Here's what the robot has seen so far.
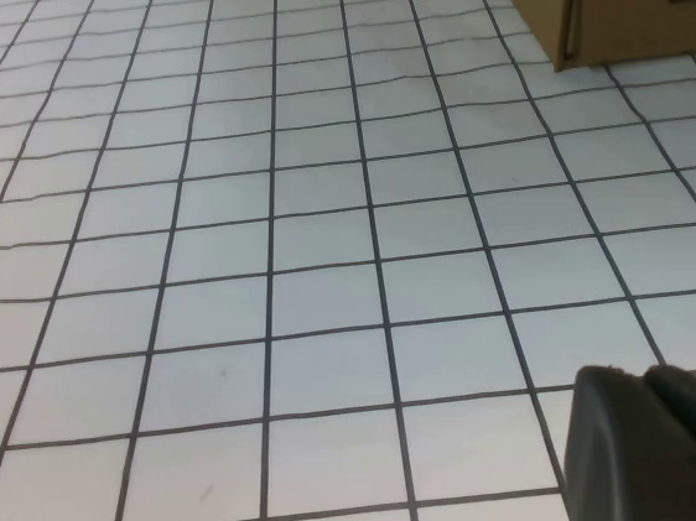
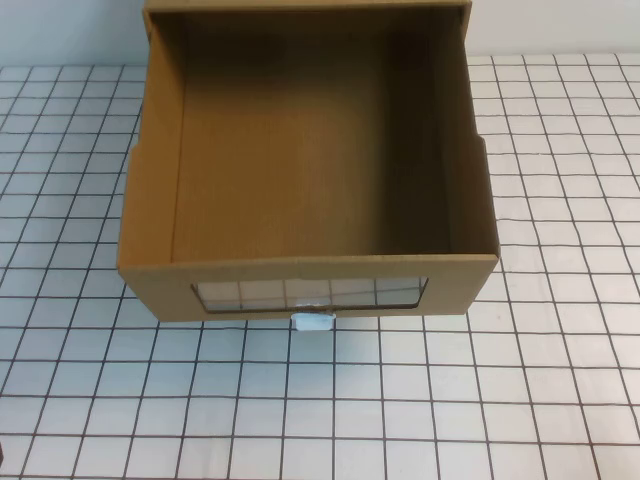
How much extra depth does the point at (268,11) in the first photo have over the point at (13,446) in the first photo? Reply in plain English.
0.264 meters behind.
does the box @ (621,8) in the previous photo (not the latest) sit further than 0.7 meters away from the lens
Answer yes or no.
No
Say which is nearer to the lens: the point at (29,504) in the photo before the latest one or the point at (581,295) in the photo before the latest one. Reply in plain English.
The point at (29,504) in the photo before the latest one, I think.
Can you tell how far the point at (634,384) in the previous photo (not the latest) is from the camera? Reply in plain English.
The point at (634,384) in the previous photo (not the latest) sits about 0.109 meters away.
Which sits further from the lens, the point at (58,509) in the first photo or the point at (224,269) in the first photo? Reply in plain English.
The point at (224,269) in the first photo is deeper.
